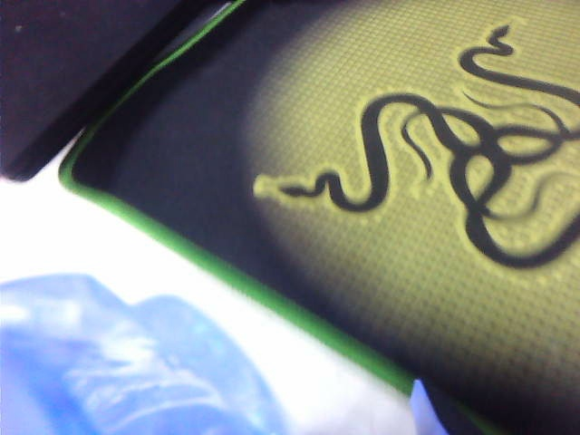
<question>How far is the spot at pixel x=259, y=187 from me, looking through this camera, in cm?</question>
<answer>16.0</answer>
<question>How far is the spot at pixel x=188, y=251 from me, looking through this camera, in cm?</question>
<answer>14.8</answer>
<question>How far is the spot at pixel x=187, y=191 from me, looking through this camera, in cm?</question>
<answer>16.2</answer>
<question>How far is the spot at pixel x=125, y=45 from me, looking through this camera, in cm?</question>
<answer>19.6</answer>
